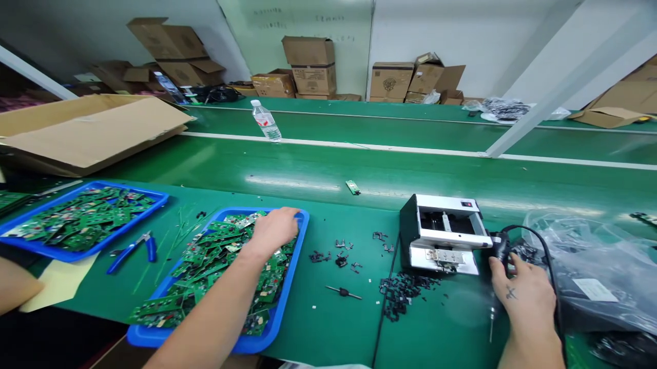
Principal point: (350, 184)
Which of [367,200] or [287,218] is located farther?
[367,200]

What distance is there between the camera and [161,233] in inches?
18.01

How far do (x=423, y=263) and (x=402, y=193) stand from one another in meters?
0.291

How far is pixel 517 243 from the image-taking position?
0.415 meters

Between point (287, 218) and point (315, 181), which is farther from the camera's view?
point (315, 181)

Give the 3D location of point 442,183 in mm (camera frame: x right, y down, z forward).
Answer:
(342, -4, 602)

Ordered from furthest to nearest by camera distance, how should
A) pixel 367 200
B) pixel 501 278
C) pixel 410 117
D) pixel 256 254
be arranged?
1. pixel 410 117
2. pixel 367 200
3. pixel 501 278
4. pixel 256 254

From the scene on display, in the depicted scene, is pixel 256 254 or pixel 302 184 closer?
pixel 256 254

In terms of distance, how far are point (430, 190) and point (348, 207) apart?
0.306 metres

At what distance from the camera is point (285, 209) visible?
0.380m

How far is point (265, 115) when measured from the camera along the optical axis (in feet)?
2.222

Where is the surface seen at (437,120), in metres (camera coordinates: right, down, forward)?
(0.592, -0.576, 1.094)

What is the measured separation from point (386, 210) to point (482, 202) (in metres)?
0.341

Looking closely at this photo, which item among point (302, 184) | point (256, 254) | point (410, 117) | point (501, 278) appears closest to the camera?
point (256, 254)

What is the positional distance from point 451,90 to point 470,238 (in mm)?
3106

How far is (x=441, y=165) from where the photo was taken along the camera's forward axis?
0.667 metres

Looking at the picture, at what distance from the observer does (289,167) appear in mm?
661

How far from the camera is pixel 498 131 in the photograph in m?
1.106

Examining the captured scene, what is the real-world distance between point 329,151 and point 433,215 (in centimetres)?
55.2

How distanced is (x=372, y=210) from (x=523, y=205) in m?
0.508

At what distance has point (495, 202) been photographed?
544 mm

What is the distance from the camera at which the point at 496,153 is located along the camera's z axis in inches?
27.77

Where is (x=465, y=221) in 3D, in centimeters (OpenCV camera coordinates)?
(27.3, 11.6, 38.1)
